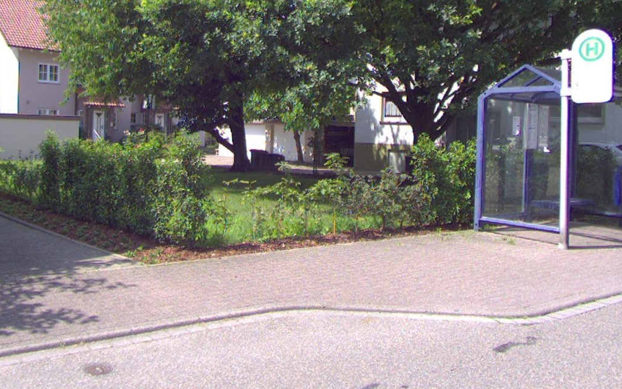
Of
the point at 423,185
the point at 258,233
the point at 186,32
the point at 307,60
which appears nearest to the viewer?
the point at 258,233

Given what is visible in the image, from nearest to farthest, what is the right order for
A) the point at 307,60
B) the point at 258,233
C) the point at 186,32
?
the point at 258,233
the point at 307,60
the point at 186,32

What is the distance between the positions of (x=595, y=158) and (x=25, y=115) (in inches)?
1009

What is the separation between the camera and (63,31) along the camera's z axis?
16957mm

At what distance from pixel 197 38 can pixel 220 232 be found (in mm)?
7922

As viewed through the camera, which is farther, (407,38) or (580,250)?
(407,38)

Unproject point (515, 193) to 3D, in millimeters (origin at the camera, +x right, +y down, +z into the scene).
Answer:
(3785, -50, 12147)

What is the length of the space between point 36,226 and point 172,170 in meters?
2.53

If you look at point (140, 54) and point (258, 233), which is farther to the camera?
point (140, 54)

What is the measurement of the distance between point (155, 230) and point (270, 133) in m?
33.6

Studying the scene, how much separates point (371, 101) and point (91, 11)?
15923 mm

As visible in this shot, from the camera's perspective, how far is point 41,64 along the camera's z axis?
1403 inches

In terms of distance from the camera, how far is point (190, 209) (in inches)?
290

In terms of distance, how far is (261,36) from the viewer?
1198 cm

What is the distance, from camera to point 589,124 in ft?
73.0

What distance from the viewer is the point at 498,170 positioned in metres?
12.0

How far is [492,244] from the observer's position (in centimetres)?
878

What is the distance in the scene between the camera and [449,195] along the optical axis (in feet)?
34.8

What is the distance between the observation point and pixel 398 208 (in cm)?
988

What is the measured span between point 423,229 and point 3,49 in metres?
34.6

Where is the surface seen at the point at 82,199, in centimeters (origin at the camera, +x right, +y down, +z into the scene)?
(-368, 10, 934)

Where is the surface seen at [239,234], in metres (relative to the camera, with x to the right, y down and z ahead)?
(-1.01, 0.54, 8.40)

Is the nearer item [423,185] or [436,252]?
[436,252]
